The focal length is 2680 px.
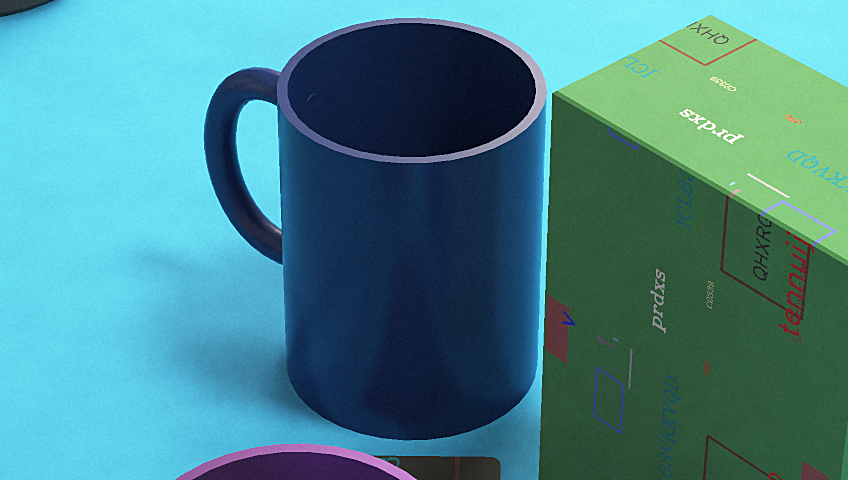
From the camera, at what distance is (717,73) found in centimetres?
67.8

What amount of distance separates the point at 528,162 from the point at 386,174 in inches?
1.75

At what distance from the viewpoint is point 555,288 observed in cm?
70.4

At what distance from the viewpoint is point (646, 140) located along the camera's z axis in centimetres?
65.3

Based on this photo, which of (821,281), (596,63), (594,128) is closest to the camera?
(821,281)

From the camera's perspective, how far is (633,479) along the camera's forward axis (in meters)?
0.71

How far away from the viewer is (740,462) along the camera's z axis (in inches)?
26.48

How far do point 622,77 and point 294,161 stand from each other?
0.385 feet

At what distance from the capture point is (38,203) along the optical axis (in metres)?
0.89

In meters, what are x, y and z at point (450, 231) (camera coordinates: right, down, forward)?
(0.007, -0.002, 0.746)

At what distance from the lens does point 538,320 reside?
806mm

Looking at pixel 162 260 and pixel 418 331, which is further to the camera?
pixel 162 260

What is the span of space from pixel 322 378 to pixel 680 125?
0.570 feet

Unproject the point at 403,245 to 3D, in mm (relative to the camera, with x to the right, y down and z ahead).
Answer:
(-6, 2, 747)

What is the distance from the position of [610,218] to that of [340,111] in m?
0.15

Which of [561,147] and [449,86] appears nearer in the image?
[561,147]

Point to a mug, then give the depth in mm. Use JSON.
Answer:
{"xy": [395, 233], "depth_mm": 745}

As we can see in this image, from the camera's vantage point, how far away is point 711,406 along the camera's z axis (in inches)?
26.48
